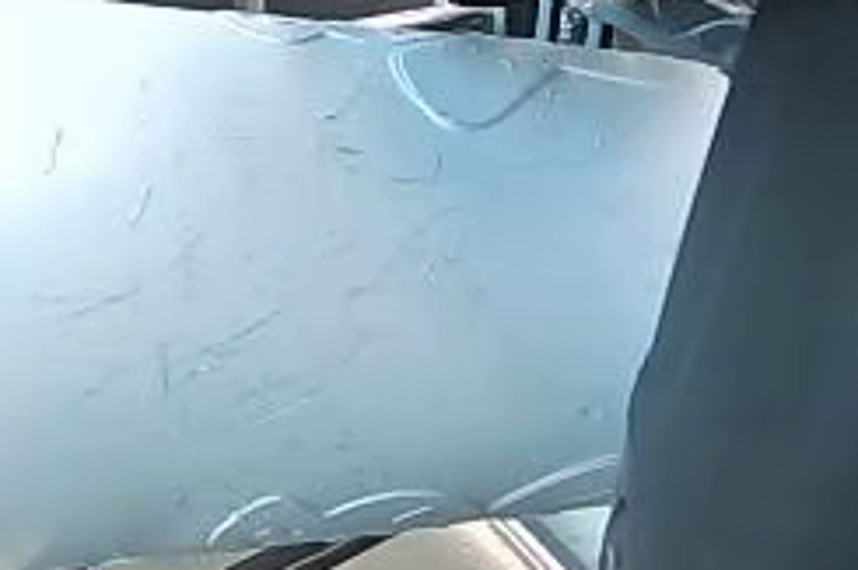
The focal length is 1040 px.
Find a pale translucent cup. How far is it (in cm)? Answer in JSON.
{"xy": [271, 274], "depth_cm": 9.0}
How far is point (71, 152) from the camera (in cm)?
9.1
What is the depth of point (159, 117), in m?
0.09
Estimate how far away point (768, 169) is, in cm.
6.3
